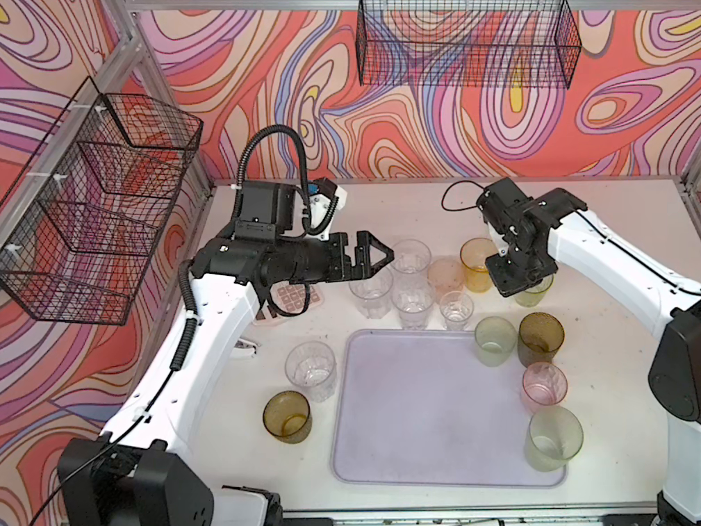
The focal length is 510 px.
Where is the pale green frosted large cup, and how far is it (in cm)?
(554, 435), 83.7 cm
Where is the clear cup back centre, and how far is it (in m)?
(410, 257), 1.048 m
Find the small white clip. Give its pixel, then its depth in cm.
(246, 349), 93.5 cm
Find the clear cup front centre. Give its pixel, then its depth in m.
(413, 296), 1.005 m
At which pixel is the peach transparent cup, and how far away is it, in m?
(445, 274), 1.006 m
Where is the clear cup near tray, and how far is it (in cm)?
(311, 365), 91.6 cm
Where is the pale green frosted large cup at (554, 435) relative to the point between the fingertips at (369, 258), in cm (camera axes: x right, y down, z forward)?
29.8, 29.4, 5.3
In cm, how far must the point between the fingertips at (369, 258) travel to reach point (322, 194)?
13.2
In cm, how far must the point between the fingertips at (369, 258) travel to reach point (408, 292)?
23.1
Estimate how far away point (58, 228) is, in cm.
72.0
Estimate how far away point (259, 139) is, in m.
0.609
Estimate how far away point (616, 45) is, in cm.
101.2
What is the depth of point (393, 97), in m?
1.098
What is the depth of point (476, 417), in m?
0.876
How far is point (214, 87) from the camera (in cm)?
106.5
